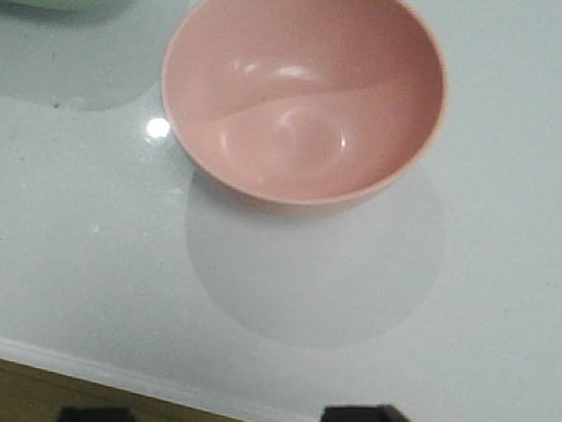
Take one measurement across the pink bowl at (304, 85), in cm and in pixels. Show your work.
Actual span ≈ 13.3 cm
Edge pixels: (162, 91), (445, 91)
Span in pixels = 445 - 162 = 283 px
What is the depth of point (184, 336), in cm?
32.5
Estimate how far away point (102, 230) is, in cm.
34.7
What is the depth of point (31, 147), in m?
0.365
